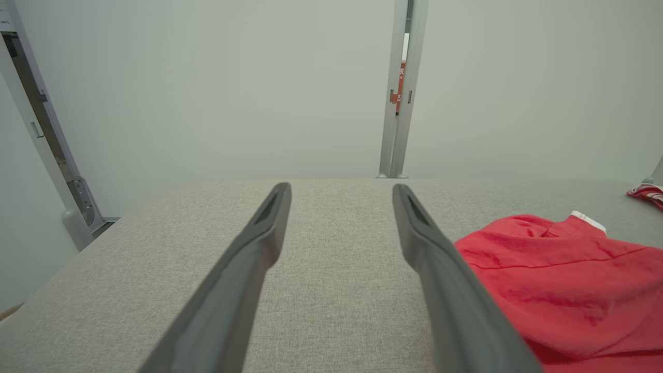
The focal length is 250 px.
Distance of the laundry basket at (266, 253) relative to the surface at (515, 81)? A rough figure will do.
not found
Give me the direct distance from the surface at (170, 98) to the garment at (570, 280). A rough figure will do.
879 millimeters
